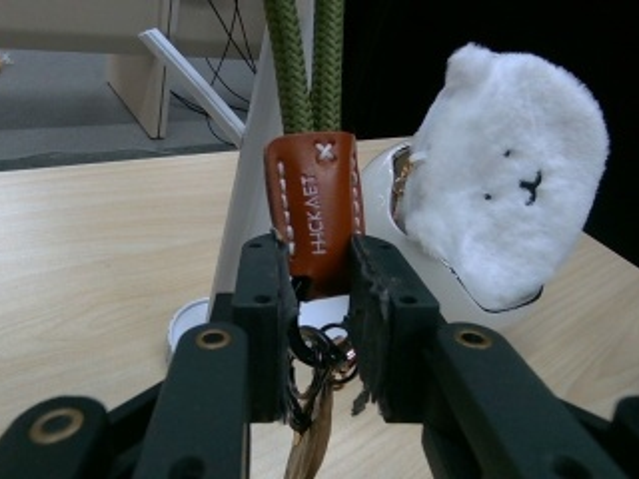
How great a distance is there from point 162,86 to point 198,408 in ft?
5.533

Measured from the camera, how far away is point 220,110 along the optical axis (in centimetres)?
16.2

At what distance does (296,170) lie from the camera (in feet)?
0.298

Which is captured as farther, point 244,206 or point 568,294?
point 568,294

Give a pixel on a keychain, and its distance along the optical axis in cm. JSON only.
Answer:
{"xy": [314, 198], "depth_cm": 9.2}

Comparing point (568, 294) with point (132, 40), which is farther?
point (132, 40)

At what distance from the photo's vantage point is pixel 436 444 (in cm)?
7.2

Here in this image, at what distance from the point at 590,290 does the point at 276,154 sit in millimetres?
448

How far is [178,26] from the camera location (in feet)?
4.823

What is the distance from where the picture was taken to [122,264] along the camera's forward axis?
27.8 centimetres

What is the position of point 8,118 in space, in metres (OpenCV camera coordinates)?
(-1.123, -0.438, 1.465)

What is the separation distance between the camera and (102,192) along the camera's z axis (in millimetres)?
329

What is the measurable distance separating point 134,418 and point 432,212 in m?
0.193

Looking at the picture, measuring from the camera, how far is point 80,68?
1.944 m

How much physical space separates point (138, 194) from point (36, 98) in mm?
1696

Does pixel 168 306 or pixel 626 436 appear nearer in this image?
pixel 626 436

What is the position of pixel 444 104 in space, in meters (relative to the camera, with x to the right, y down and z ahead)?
(0.065, -0.071, 0.235)

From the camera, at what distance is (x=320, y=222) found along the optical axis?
9.3 cm
